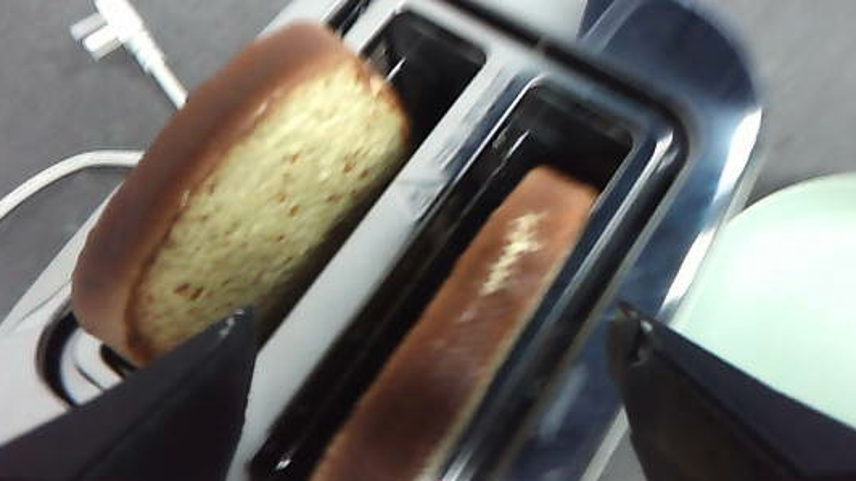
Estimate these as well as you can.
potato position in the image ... No potato in view.
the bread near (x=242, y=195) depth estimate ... 8 inches.
